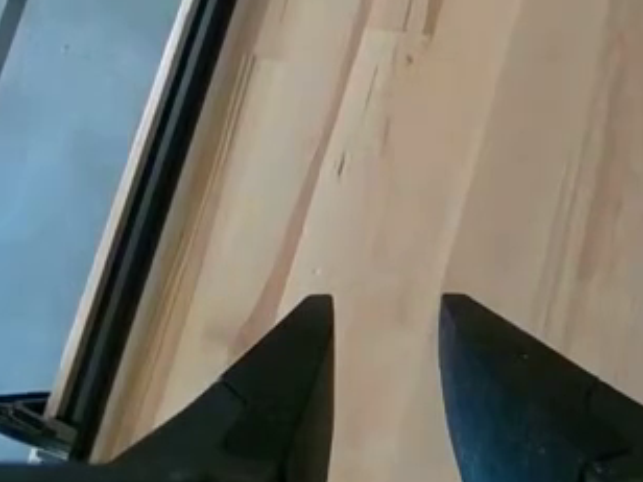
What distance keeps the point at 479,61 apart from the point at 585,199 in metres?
0.099

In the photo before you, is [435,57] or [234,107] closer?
[435,57]

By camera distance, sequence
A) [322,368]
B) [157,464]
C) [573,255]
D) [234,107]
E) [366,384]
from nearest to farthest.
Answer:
[157,464], [322,368], [573,255], [366,384], [234,107]

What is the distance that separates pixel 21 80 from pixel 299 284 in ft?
5.198

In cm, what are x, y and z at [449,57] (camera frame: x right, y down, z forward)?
(7.4, -10.6, 38.5)

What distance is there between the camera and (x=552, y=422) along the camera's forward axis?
0.217 ft

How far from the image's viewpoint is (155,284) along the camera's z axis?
0.435 meters

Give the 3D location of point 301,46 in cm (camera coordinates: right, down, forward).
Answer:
(-1.2, -12.3, 42.4)

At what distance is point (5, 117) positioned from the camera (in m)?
1.721

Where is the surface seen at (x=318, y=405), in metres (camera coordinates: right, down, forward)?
(0.000, 0.019, 0.079)

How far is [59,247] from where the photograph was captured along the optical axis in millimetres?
1580

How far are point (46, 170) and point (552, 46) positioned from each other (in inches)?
59.09

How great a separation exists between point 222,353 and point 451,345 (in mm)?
327

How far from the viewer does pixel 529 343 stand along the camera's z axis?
8.7 centimetres

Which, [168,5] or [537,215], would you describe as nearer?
[537,215]

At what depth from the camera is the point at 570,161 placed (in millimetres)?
349

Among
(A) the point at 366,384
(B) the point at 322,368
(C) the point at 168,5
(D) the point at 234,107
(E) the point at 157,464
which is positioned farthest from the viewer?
(C) the point at 168,5

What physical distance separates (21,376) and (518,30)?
1493 mm

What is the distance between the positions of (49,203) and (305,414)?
1.681 metres

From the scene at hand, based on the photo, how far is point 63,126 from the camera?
1639 mm

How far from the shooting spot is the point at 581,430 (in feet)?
0.210

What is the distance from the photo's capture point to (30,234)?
63.97 inches

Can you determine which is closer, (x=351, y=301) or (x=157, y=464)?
(x=157, y=464)
